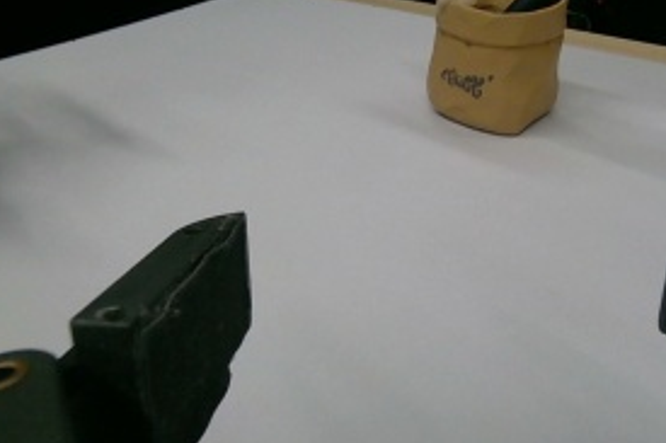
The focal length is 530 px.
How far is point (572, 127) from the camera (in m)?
0.332
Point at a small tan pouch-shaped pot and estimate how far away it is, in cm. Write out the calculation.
Pixel: (492, 78)
Opposite edges: (434, 45), (556, 65)
Size in pixels = √((556 − 434)² + (65 − 45)²) = 124 px
True size ≈ 7.5 cm
Depth = focal length × true size ÷ size in pixels = 530 × 7.5 ÷ 124 = 32.1 cm
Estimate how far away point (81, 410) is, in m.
0.063
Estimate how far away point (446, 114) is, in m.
0.347
